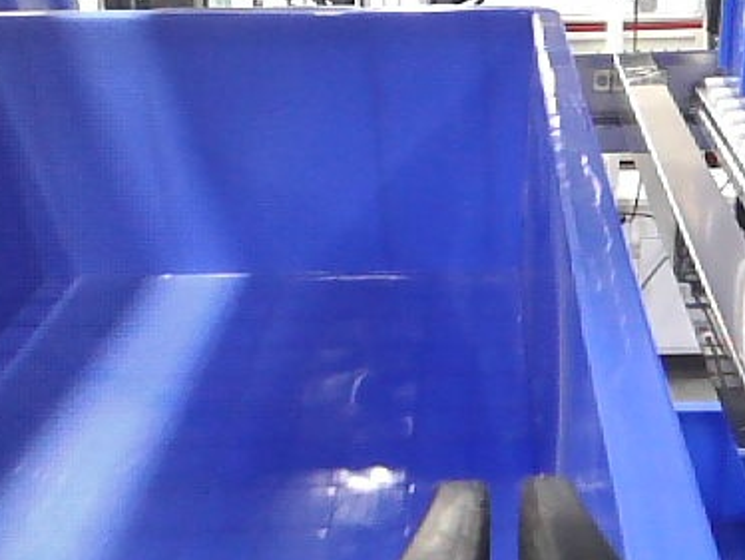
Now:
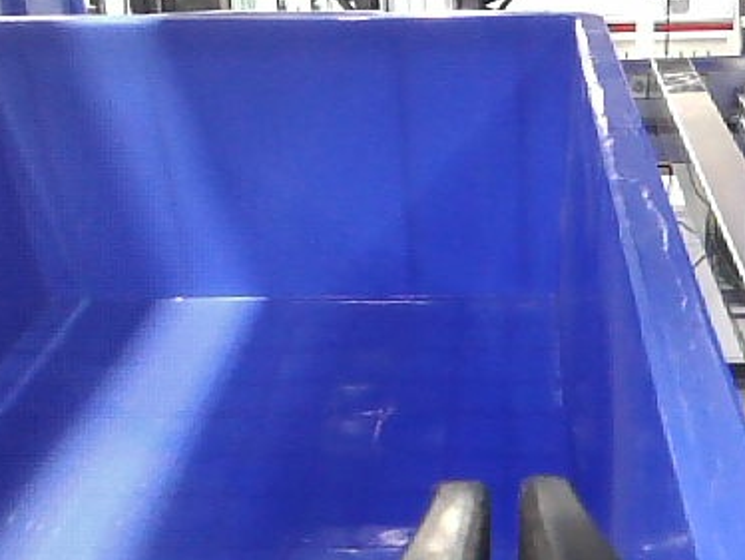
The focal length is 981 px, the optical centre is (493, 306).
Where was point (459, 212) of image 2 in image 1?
[428, 193]
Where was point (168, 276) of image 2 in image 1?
[157, 254]
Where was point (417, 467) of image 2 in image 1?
[392, 420]
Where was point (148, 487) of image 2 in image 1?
[144, 440]
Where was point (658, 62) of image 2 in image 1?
[620, 57]
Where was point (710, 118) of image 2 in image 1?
[667, 110]
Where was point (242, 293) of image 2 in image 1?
[226, 270]
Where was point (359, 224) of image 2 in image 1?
[336, 205]
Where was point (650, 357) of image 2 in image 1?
[576, 287]
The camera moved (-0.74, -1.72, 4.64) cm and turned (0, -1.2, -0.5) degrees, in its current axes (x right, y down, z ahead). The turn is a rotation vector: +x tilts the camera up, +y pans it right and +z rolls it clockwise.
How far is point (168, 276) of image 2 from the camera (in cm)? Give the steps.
In image 1: (157, 254)
Lens distortion: small
Corrected for the turn = (157, 254) rotated by (0, 1.2, 0.5) degrees = (180, 252)
Disparity in y = 252 − 276 = -24 px
Pixels from centre = 252 − 306 = -54 px
Depth = (focal length × move down − pixels from centre × move ahead) / disparity = (981 × (-1.72) − (-54) × 4.64) / (-24) = (-1687.32 − (-250.56)) / (-24) = -1436.76 / (-24) = 59.9 cm
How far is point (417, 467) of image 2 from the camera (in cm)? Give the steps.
In image 1: (392, 420)
Lens distortion: small
Corrected for the turn = (392, 420) rotated by (0, 1.2, 0.5) degrees = (412, 419)
Disparity in y = 419 − 467 = -48 px
Pixels from centre = 419 − 306 = 113 px
Depth = (focal length × move down − pixels from centre × move ahead) / disparity = (981 × (-1.72) − 113 × 4.64) / (-48) = (-1687.32 − 524.32) / (-48) = -2211.64 / (-48) = 46.1 cm
